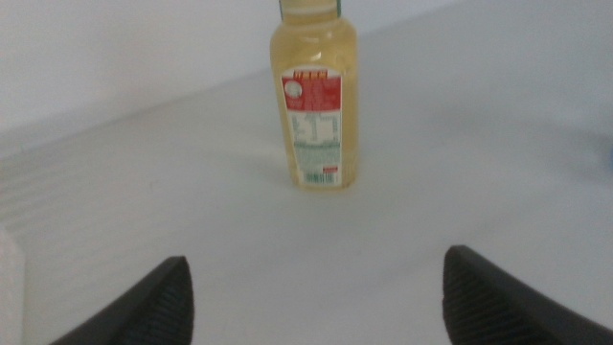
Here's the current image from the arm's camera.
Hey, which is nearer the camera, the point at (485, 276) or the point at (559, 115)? the point at (485, 276)
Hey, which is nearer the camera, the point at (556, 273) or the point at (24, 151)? the point at (556, 273)
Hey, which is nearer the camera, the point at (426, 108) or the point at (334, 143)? the point at (334, 143)
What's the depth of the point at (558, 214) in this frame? 34.1 centimetres
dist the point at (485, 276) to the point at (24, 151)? 51.7 centimetres
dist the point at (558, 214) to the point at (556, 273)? 5.6 centimetres
